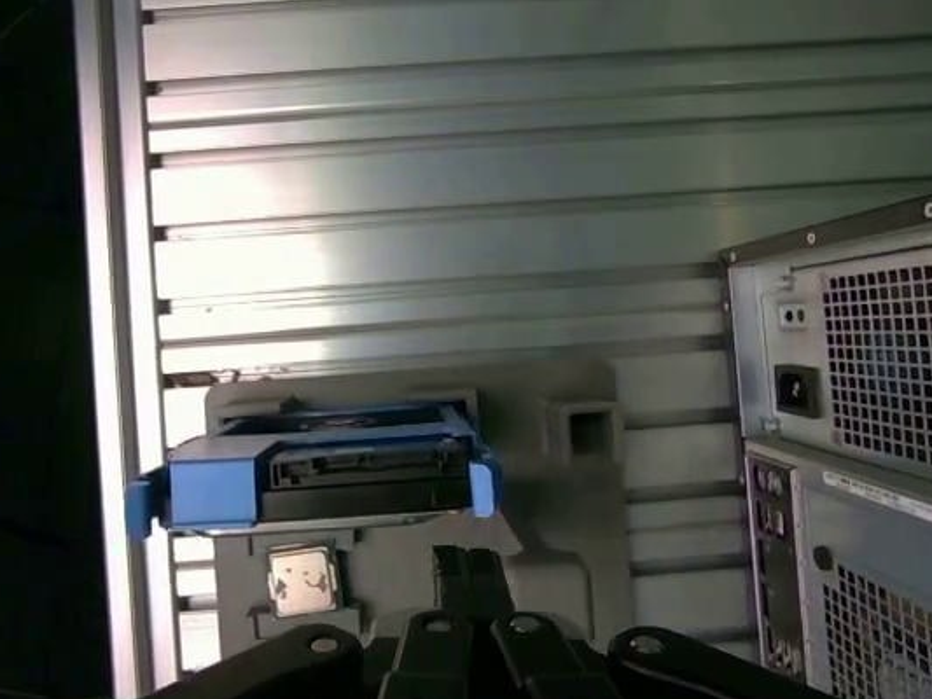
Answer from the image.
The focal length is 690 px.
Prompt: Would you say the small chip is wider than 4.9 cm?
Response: no

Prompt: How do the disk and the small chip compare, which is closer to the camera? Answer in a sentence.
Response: The nearer one is the disk.

